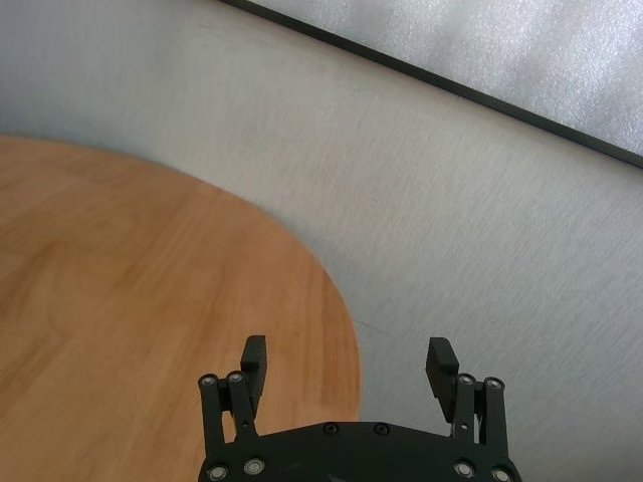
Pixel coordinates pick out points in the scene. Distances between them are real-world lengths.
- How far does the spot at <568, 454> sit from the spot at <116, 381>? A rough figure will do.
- ~68 cm
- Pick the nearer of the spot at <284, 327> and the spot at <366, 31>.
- The spot at <284, 327>
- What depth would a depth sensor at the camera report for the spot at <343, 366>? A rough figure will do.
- ~36 cm
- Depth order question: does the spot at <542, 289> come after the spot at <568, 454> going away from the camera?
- Nope
